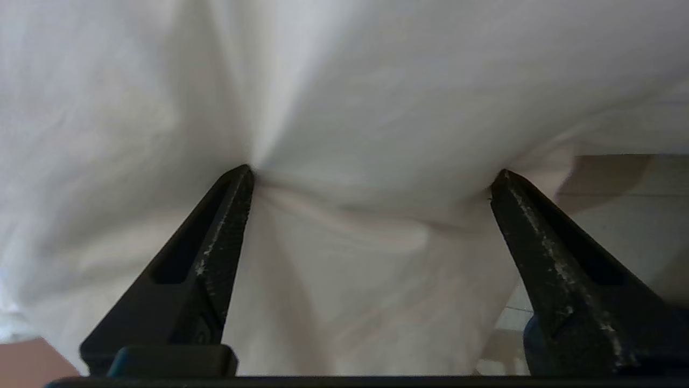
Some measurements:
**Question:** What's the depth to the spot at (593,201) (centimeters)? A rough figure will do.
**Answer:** About 54 centimeters

